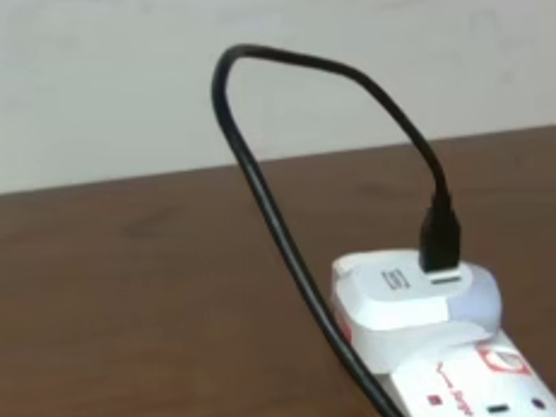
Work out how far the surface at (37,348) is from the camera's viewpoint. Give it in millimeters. 414 mm
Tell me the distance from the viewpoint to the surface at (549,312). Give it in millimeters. 425 mm
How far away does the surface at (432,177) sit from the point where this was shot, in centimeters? 58.3 cm
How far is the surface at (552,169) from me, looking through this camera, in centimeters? 58.4 cm
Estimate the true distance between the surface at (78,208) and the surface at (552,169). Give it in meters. 0.342 m
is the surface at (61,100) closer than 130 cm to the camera yep
